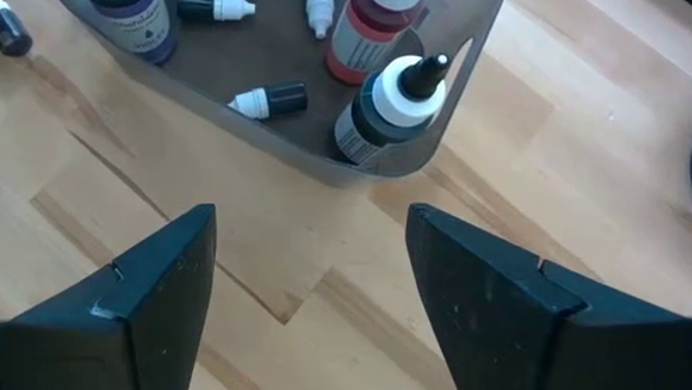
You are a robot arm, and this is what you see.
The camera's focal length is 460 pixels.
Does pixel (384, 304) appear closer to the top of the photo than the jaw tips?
no
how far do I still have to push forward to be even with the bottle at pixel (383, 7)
~12.5 centimeters
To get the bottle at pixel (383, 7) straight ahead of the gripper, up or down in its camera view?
up
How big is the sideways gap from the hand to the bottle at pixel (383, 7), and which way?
3.7 centimeters to the right
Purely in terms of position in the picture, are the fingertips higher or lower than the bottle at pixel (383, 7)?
lower
